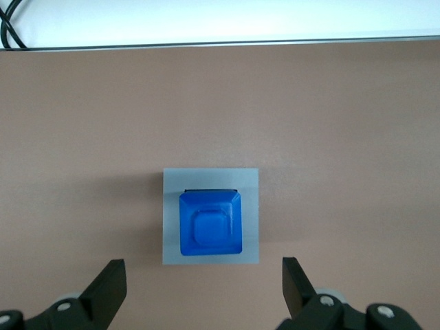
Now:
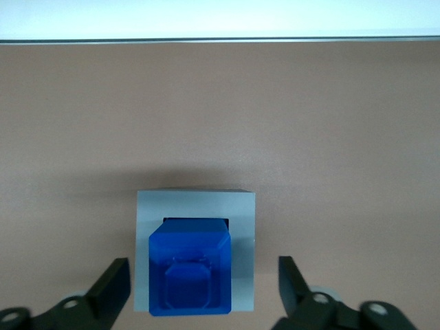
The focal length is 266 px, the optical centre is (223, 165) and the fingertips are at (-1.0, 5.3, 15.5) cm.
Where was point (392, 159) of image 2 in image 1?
[377, 143]
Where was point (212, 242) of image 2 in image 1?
[227, 199]
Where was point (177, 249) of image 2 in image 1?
[201, 204]
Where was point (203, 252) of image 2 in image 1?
[220, 205]
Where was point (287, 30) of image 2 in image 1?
[282, 34]
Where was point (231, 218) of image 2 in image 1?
[239, 189]
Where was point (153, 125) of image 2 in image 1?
[169, 117]
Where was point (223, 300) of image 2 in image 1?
[235, 242]
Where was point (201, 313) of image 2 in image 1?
[219, 252]
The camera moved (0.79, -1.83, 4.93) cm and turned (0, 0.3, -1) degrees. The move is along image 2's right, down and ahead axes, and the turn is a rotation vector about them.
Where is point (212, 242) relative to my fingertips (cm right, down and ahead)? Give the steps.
Match in image 1: (227, 199)
Lens distortion: small
Corrected for the turn = (227, 199) rotated by (0, -0.3, 1) degrees = (225, 199)
Parallax in y = 199 - 242 = -43 px
Pixels from centre = 199 - 165 = 34 px
Depth = (focal length * move down - pixels from centre * move ahead) / parallax = (266 * (-1.83) - 34 * 4.93) / (-43) = (-486.78 - 167.62) / (-43) = -654.4 / (-43) = 15.2 cm
Right of the camera = (x - centre x) * depth / focal length = (212 - 223) * 15.2 / 266 = -0.6 cm
Down from the camera = (y - centre y) * depth / focal length = (242 - 165) * 15.2 / 266 = 4.4 cm
Offset = (right, down, depth) - fingertips = (-0.6, 4.4, 15.2) - (-1.0, 5.3, 15.5) = (0.4, -0.9, -0.3) cm
Would closing now pinch that exact spot? yes
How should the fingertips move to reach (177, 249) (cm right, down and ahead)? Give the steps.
Match in image 1: (201, 204)
Lens distortion: small
Corrected for the turn = (201, 204) rotated by (0, -0.3, 1) degrees = (199, 204)
Parallax in y = 204 - 249 = -45 px
Pixels from centre = 204 - 165 = 39 px
Depth = (focal length * move down - pixels from centre * move ahead) / parallax = (266 * (-1.83) - 39 * 4.93) / (-45) = (-486.78 - 192.27) / (-45) = -679.05 / (-45) = 15.1 cm
Right of the camera = (x - centre x) * depth / focal length = (177 - 223) * 15.1 / 266 = -2.6 cm
Down from the camera = (y - centre y) * depth / focal length = (249 - 165) * 15.1 / 266 = 4.8 cm
Offset = (right, down, depth) - fingertips = (-2.6, 4.8, 15.1) - (-1.0, 5.3, 15.5) = (-1.6, -0.5, -0.4) cm
Would closing now pinch that exact spot? yes
